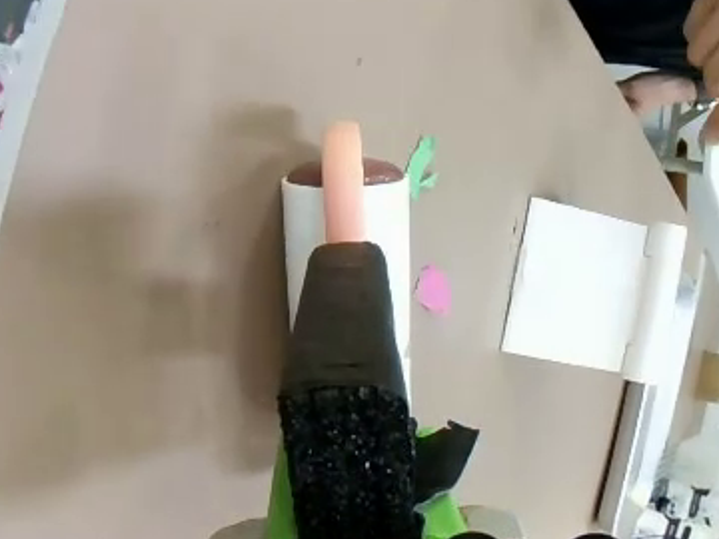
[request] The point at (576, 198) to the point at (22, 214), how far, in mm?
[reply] 452 mm
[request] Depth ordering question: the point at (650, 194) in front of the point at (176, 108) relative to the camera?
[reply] Nope
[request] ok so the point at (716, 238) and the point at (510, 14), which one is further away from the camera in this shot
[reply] The point at (716, 238)
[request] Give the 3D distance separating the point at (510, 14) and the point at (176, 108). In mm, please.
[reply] 252 mm
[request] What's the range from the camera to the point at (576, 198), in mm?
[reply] 545 mm
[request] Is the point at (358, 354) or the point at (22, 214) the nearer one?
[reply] The point at (358, 354)
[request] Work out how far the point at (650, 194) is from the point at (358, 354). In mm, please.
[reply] 747 mm
